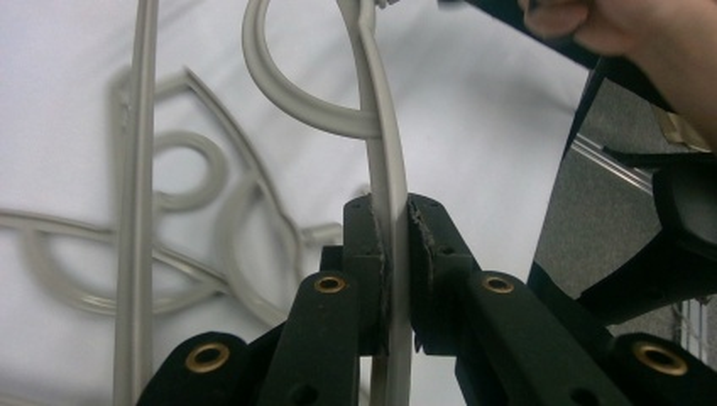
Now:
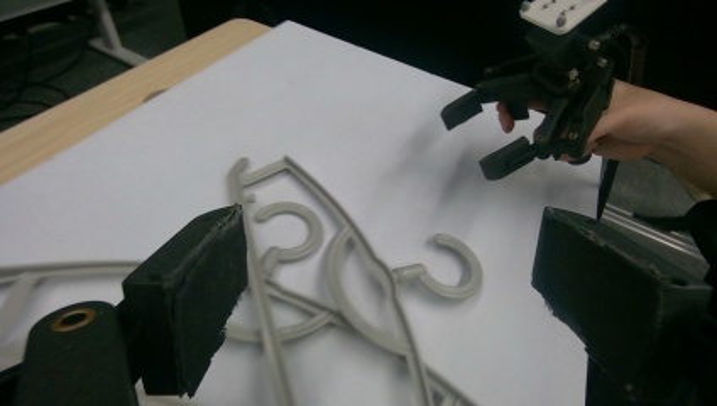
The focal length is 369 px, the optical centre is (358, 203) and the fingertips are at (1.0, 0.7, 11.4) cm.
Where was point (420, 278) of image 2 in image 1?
[334, 241]
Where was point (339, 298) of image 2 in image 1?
[228, 265]
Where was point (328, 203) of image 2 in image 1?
[236, 138]
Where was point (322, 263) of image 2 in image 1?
[219, 215]
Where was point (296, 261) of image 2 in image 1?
[188, 210]
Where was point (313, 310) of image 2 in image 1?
[199, 276]
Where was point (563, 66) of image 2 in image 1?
out of view
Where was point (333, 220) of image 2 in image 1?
[240, 160]
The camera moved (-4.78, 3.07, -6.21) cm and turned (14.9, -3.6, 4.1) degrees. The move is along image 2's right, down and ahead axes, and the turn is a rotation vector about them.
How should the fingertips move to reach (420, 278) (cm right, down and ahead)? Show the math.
Same point in image 1: (334, 241)
Lens distortion: small
With the camera's turn undone = (334, 241) rotated by (-14.9, 3.6, -4.1) degrees = (363, 344)
Parallax in y = 344 - 278 = 66 px
Pixels from centre = 344 - 203 = 141 px
Depth = (focal length * move down - pixels from centre * move ahead) / parallax = (369 * 3.07 - 141 * (-6.21)) / 66 = (1132.83 - (-875.61)) / 66 = 2008.44 / 66 = 30.4 cm
Right of the camera = (x - centre x) * depth / focal length = (420 - 358) * 30.4 / 369 = 5.1 cm
Down from the camera = (y - centre y) * depth / focal length = (278 - 203) * 30.4 / 369 = 6.2 cm
Offset = (right, down, depth) - fingertips = (5.1, 6.2, 30.4) - (1.0, 0.7, 11.4) = (4.1, 5.5, 19.0) cm
Is that point where the fingertips would close? no
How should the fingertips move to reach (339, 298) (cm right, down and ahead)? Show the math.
Same point in image 1: (228, 265)
Lens distortion: small
With the camera's turn undone = (228, 265) rotated by (-14.9, 3.6, -4.1) degrees = (252, 377)
Parallax in x = 252 - 339 = -87 px
Pixels from centre = 252 - 358 = -106 px
Depth = (focal length * move right - pixels from centre * move ahead) / parallax = (369 * (-4.78) - (-106) * (-6.21)) / (-87) = (-1763.82 - 658.26) / (-87) = -2422.08 / (-87) = 27.8 cm
Right of the camera = (x - centre x) * depth / focal length = (339 - 358) * 27.8 / 369 = -1.4 cm
Down from the camera = (y - centre y) * depth / focal length = (298 - 203) * 27.8 / 369 = 7.2 cm
Offset = (right, down, depth) - fingertips = (-1.4, 7.2, 27.8) - (1.0, 0.7, 11.4) = (-2.4, 6.5, 16.4) cm
Is that point where the fingertips would close? no
